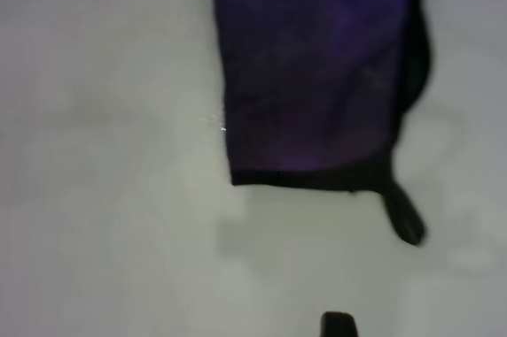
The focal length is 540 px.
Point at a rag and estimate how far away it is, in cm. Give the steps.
Location: (315, 75)
Edge pixels: (225, 115), (404, 115)
Apparent span = 404 − 225 = 179 px
True span ≈ 11.1 cm
Depth = focal length × true span ÷ apparent span = 540 × 11.1 ÷ 179 = 33.5 cm
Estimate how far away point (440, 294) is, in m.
0.354
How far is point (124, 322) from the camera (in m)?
0.338
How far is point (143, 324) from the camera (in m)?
0.339
